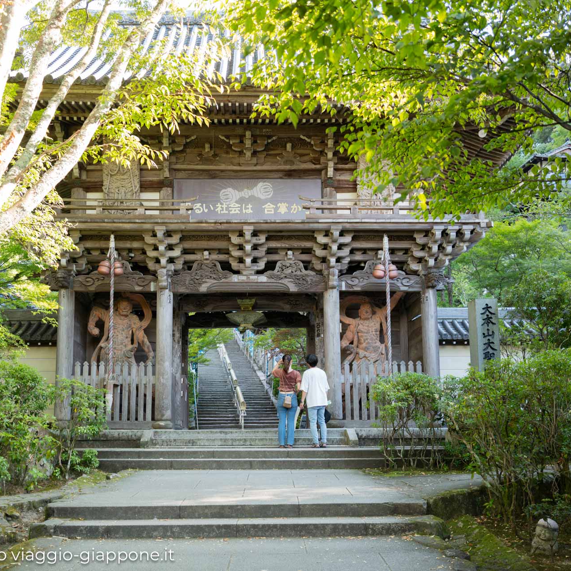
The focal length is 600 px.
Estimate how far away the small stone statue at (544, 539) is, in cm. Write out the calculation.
Edge pixels: (545, 518), (545, 554)
Physical span: about 28.4 cm
Span in the image = 554 - 518 = 36 px
Depth = focal length * physical span / span in the image = 600 * 28.4 / 36 = 473.3 cm
